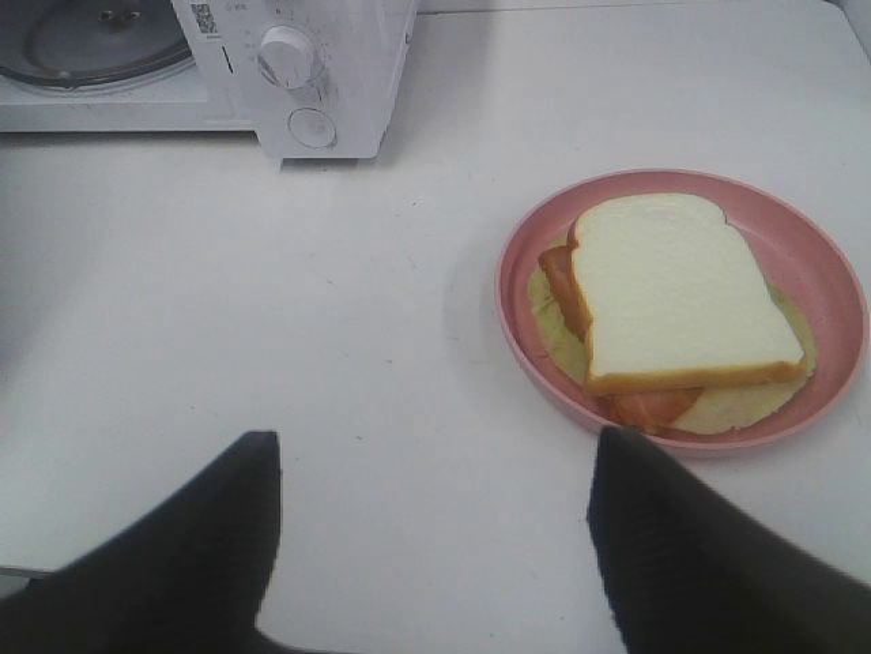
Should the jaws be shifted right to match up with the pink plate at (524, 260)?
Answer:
Yes
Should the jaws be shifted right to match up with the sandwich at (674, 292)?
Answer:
Yes
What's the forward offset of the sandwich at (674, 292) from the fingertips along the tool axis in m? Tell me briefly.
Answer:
Around 0.251 m forward.
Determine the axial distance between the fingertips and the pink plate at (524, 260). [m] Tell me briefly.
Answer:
Still 0.322 m.
